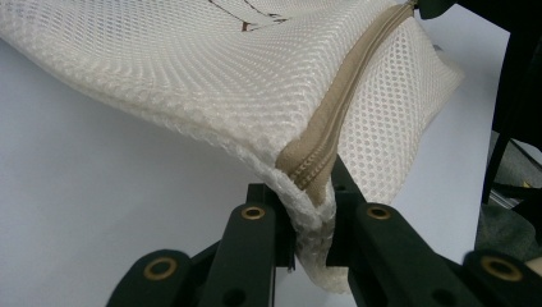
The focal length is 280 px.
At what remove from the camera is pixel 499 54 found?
0.348 metres

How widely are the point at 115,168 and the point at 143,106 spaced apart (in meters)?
0.062

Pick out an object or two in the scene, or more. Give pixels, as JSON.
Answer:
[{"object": "zipper tape", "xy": [339, 120]}]

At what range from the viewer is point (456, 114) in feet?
0.804

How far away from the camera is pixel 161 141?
15.0 cm

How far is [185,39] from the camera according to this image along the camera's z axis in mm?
172

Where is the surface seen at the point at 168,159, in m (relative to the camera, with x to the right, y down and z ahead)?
(-0.054, 0.003, 0.145)

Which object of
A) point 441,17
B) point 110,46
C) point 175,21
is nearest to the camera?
point 110,46

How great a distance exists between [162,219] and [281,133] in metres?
0.080

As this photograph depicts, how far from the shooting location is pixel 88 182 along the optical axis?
0.419 feet

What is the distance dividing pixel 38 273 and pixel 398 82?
0.195 meters

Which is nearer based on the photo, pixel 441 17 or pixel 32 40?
pixel 32 40

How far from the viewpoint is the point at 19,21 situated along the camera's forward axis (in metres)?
0.117

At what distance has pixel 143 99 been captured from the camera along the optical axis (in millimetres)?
89

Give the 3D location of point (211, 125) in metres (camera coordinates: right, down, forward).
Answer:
(-0.017, -0.008, 0.081)

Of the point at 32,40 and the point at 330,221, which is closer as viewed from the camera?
the point at 330,221

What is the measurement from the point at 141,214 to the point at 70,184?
0.112 feet

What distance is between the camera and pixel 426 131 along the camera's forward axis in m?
0.219
